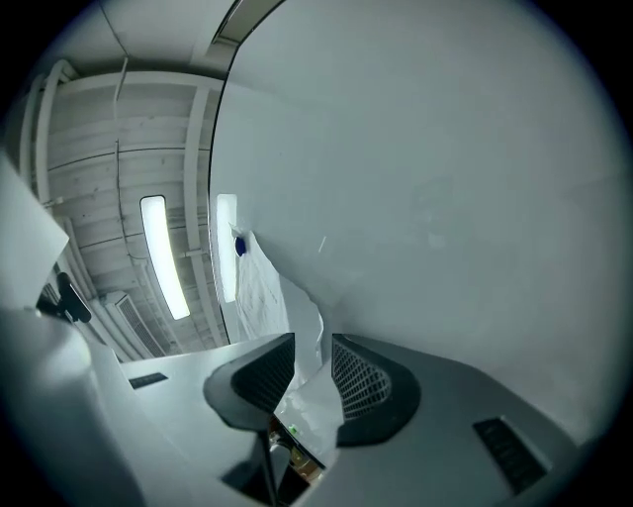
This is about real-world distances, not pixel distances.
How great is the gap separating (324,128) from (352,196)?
0.050m

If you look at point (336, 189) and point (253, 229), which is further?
point (253, 229)

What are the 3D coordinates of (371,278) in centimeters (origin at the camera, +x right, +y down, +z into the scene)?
(3.0, 1.3, 7.8)

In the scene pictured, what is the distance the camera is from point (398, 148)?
54 mm

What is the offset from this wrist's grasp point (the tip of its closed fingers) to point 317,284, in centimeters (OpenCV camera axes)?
(0.8, -3.1, 0.1)

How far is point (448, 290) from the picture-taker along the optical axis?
5.0 cm

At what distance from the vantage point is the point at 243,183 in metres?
0.174

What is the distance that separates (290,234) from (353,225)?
5.9cm

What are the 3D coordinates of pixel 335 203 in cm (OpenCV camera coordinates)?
(1.2, -3.0, 8.5)

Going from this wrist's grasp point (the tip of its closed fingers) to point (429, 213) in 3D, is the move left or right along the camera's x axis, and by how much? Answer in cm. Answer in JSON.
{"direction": "right", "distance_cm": 5.3}

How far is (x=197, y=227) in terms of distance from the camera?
1104mm

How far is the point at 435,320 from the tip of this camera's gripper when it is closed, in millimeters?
84

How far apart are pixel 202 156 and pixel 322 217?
1391 millimetres

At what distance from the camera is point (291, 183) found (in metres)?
0.109

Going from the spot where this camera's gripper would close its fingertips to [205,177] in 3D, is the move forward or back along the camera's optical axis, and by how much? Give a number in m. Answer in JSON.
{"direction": "forward", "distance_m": 0.861}

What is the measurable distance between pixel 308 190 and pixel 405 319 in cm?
9.8

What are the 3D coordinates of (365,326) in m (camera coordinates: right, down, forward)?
(0.031, 0.045, 0.087)

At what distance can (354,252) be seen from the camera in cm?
8.2

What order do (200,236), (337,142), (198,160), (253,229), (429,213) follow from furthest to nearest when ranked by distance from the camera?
(200,236) > (198,160) > (253,229) > (337,142) > (429,213)

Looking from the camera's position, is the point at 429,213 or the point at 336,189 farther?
the point at 336,189

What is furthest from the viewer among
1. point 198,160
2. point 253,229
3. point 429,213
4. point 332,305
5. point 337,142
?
point 198,160

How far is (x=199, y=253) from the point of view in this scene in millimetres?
1185

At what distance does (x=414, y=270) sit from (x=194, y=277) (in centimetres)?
173.2

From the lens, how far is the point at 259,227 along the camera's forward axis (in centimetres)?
15.7

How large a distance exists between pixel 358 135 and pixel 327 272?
0.084 metres

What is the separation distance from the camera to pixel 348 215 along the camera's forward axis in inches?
3.17

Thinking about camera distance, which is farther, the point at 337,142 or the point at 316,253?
the point at 316,253
